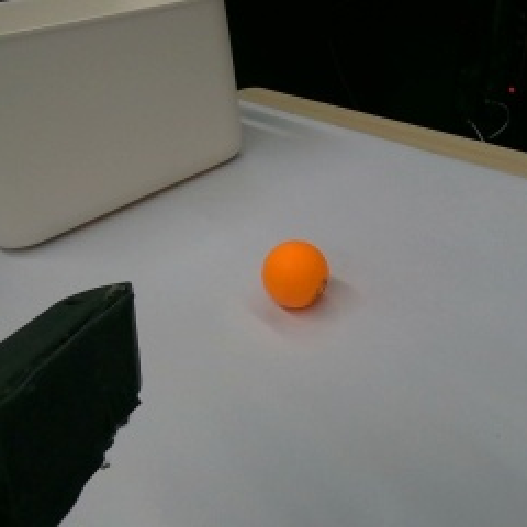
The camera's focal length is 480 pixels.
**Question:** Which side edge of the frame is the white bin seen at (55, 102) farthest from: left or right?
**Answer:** right

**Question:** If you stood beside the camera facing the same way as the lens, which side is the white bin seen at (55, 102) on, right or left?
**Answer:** left

